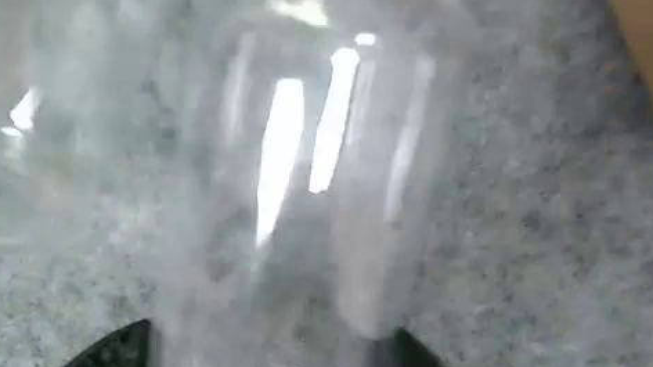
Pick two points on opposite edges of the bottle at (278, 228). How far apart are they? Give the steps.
Real size ≈ 5.1 cm
Opposite edges: (174, 211), (421, 252)
Size in pixels = √((421 − 174)² + (252 − 211)²) = 250 px
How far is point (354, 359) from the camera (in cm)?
12.8
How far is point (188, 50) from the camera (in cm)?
11.6
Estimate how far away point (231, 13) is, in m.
0.110
